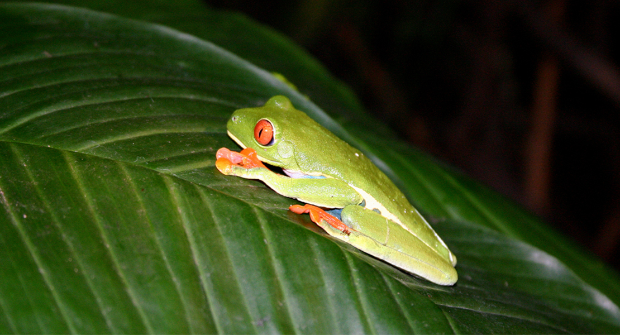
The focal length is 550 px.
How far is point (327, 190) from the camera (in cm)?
11.3
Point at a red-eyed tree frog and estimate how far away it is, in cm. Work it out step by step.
Pixel: (334, 188)
Edge pixels: (232, 114), (456, 273)
Size in the image = sqrt((456 - 232)^2 + (273 - 114)^2) = 275 px
Actual size ≈ 5.7 cm
Distance from the camera = focal length * actual size / size in the image = 550 * 5.7 / 275 = 11.4 cm
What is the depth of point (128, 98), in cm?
11.0
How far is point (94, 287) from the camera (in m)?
0.080
